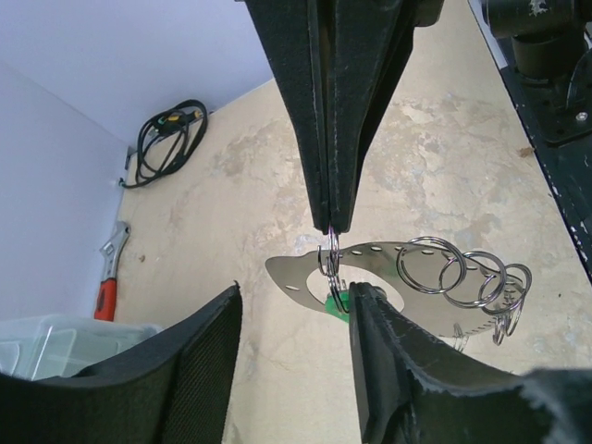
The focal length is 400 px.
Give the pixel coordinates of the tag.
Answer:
(293,272)

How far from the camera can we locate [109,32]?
2.292ft

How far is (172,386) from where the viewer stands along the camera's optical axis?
0.07 m

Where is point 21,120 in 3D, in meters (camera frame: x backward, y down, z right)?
(-0.738, -0.181, -0.489)

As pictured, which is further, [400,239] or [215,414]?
[400,239]

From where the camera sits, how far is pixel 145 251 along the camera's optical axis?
697 millimetres

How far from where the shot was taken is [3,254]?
2.123ft

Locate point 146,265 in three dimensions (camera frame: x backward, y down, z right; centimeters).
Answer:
(-67.8, 7.2, -24.8)

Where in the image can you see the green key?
(334, 309)

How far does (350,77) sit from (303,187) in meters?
0.45

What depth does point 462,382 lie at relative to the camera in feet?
0.21

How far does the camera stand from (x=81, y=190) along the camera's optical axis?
2.613ft

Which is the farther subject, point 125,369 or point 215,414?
point 215,414

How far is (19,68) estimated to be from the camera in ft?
2.49

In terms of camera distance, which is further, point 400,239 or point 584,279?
point 400,239

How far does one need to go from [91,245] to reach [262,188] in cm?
39.4

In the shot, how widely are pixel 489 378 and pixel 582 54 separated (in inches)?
16.76

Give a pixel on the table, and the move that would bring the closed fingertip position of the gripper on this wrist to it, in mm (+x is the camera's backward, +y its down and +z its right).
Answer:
(441,139), offset (-311, -123, 171)

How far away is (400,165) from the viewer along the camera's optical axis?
47.6cm

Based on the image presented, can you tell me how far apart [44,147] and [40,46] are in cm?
17.5

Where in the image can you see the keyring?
[427, 268]
